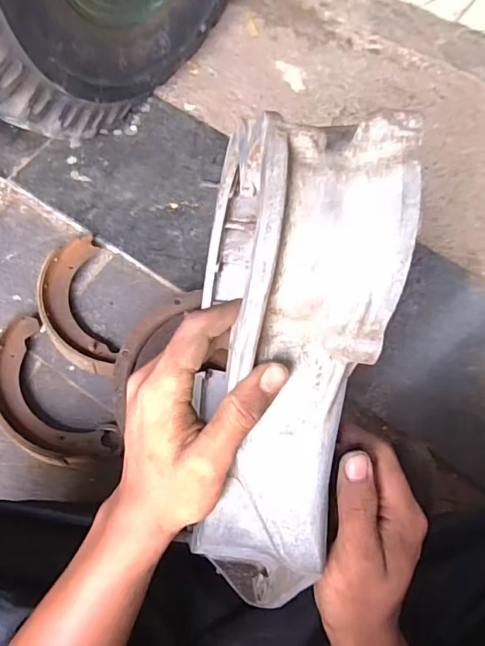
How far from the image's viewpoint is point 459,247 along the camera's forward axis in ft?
2.736

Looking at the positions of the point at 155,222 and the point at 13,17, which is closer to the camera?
the point at 13,17

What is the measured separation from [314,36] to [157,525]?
1.023m

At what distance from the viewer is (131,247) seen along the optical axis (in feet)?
2.468

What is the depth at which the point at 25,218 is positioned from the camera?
2.490 feet

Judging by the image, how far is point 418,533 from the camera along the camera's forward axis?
30.1 centimetres

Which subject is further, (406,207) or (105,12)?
(105,12)

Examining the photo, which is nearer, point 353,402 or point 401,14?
point 353,402

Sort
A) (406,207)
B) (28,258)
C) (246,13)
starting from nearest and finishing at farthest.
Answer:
(406,207), (28,258), (246,13)

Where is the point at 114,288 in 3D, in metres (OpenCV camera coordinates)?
(-0.196, -0.045, 0.721)

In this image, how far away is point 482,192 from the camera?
878 mm

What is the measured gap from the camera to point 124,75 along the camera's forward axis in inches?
29.82

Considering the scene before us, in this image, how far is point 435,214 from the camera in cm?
82.7

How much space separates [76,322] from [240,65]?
1.940 feet

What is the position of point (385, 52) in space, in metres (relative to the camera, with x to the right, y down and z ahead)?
(0.251, -0.488, 1.036)

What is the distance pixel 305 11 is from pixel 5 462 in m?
1.004

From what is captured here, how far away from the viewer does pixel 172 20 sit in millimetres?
816

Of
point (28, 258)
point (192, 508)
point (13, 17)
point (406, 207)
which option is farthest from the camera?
point (28, 258)

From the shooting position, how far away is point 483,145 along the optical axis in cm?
92.7

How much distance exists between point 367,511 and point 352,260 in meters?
0.152

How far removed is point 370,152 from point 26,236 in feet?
2.100

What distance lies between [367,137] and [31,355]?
550mm

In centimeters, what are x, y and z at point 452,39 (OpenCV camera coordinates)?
(37.9, -51.6, 106.9)
